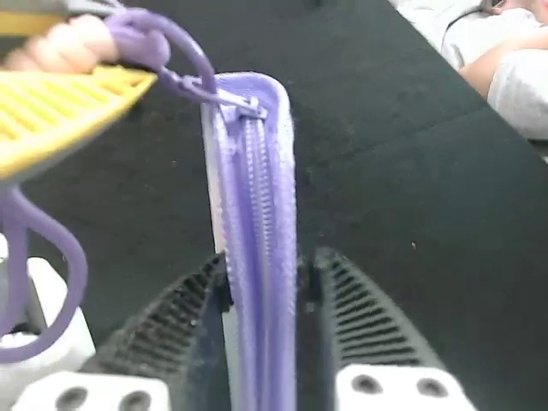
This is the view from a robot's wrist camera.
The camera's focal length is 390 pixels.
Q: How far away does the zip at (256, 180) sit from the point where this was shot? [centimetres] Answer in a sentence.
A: The distance from the camera to the zip at (256, 180) is 14 cm.
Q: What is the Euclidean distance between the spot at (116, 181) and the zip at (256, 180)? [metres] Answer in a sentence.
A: The spot at (116, 181) and the zip at (256, 180) sit about 0.24 m from each other.
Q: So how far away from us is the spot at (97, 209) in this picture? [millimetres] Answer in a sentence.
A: Measured from the camera, the spot at (97, 209) is 330 mm away.
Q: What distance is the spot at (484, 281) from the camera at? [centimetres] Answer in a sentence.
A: The distance from the camera to the spot at (484, 281) is 35 cm.
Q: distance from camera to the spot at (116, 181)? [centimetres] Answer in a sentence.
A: Looking through the camera, the spot at (116, 181) is about 35 cm away.
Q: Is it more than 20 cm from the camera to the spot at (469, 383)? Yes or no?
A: Yes
